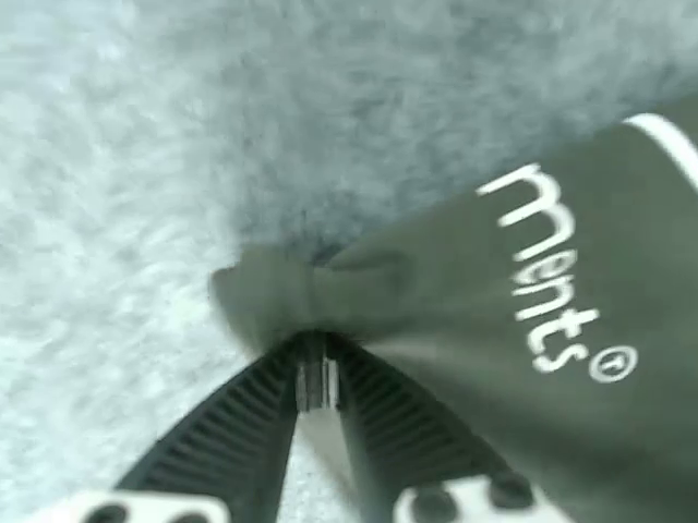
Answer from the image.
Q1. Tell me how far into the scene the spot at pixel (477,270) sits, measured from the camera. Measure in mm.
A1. 122 millimeters.

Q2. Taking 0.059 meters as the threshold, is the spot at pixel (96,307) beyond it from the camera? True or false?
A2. True.

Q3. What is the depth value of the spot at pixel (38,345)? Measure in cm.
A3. 13.8 centimeters.

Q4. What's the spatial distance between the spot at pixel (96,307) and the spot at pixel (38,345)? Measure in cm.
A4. 2.1 centimeters.

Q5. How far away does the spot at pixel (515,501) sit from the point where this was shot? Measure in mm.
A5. 75 millimeters.

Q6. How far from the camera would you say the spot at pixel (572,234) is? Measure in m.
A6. 0.118 meters.

